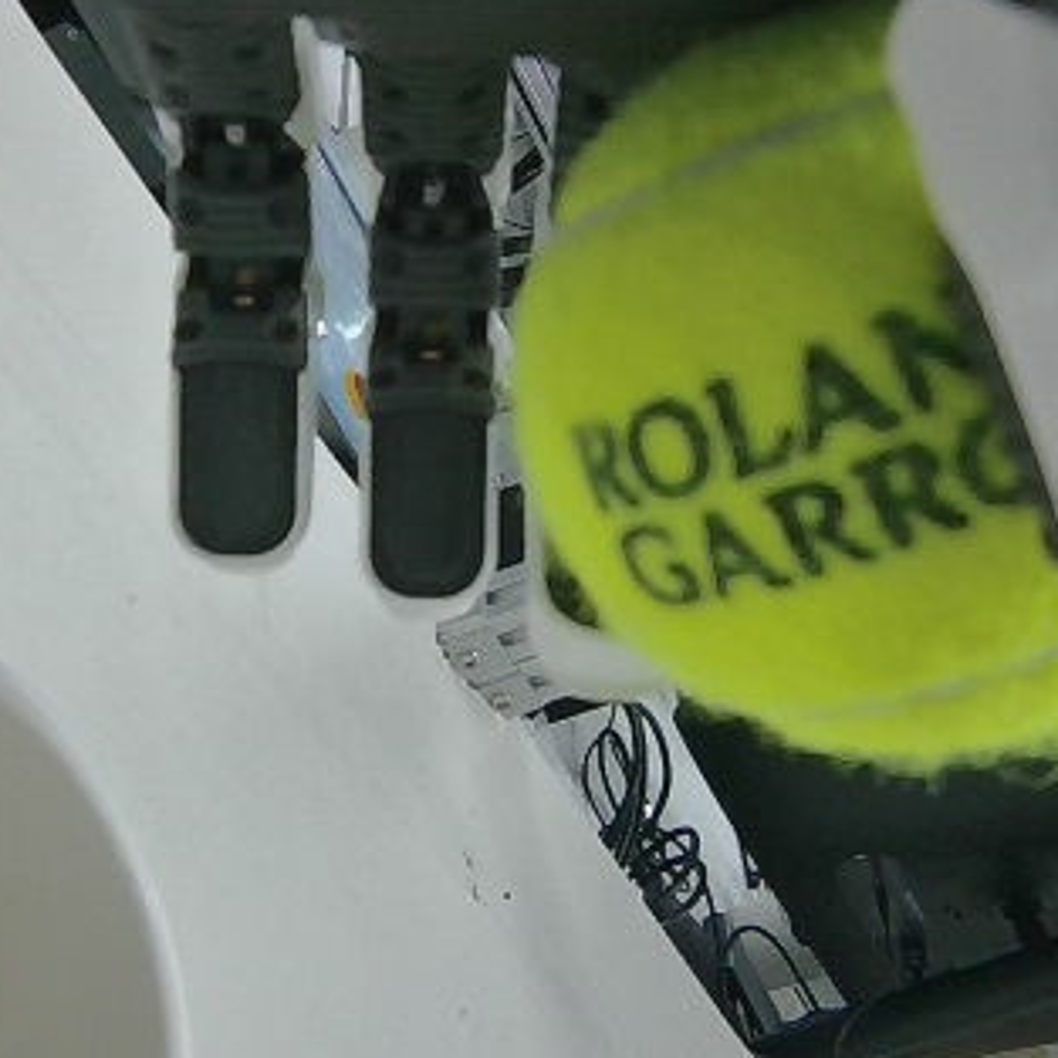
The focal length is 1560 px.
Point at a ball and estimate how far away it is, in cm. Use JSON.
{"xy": [779, 478], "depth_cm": 10.5}
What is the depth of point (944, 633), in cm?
10.5
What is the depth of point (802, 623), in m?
0.11
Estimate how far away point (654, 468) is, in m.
0.11
